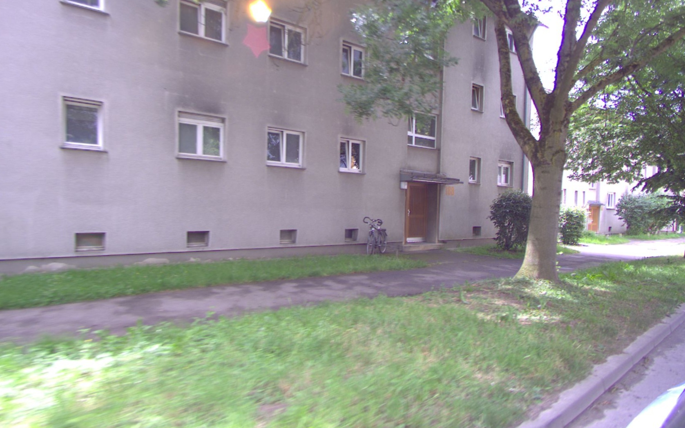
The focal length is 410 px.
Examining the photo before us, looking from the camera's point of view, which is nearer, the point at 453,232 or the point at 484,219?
the point at 453,232

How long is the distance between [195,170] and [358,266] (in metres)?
4.40

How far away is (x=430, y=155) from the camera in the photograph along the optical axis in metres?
14.7

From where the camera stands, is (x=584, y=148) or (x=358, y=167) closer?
(x=358, y=167)

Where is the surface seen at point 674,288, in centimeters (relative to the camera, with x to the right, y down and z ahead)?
(617, 133, 786)

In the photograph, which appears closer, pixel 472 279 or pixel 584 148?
pixel 472 279

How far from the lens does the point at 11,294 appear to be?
5582mm

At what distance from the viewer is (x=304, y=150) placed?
37.3 feet

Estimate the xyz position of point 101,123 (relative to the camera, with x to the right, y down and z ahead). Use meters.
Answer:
(-5.15, -1.86, 8.42)

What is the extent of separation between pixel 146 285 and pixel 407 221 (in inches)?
388

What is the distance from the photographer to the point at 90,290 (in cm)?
598

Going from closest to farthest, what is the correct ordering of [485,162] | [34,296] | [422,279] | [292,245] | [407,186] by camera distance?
[34,296]
[422,279]
[292,245]
[407,186]
[485,162]

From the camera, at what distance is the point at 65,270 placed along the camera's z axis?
739 cm

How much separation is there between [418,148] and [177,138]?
27.0ft

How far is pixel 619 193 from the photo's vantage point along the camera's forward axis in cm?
3347

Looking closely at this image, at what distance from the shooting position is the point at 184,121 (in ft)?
31.1

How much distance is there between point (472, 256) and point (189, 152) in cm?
875

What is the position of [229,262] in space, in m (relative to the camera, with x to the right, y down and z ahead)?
(-2.50, 1.03, 8.85)

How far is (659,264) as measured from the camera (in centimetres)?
1159

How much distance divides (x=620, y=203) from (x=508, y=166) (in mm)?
18845

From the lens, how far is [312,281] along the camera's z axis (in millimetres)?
7740

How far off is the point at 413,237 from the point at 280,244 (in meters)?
5.84

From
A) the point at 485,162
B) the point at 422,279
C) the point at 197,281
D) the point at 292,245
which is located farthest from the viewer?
the point at 485,162
